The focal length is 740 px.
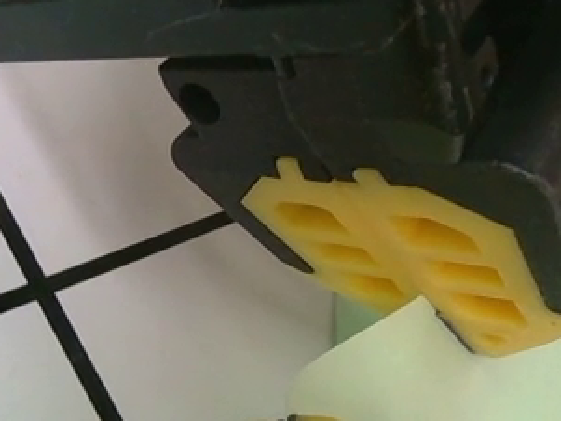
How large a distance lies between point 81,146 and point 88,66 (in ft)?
0.085

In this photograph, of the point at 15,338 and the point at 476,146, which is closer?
the point at 476,146

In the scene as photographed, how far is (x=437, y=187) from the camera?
0.082 meters

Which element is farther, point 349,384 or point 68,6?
point 349,384

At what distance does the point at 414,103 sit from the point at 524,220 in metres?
0.021

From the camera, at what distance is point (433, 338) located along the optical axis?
12.3cm

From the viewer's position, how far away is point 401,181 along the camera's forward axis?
0.276 ft

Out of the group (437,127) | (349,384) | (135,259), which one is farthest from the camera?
(135,259)

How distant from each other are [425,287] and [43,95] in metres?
0.109

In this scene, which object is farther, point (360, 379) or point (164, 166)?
point (164, 166)

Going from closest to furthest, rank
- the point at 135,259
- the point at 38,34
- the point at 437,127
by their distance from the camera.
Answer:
the point at 437,127 < the point at 38,34 < the point at 135,259

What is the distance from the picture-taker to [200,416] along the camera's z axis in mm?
153

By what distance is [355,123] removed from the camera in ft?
0.254

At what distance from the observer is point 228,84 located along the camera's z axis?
0.287ft

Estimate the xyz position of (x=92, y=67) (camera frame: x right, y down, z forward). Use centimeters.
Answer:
(-4.8, -3.6, 18.7)

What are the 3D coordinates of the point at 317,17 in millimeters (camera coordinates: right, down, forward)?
(3, -18, 68)

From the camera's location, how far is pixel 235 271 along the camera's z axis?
6.93 inches

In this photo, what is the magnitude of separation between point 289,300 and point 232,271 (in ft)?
0.053

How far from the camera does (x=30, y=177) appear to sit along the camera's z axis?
162mm

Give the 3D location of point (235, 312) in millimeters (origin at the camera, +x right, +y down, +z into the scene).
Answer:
(-10, 23, 170)

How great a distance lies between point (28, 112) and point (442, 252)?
113 mm

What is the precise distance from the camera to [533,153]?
0.074 m
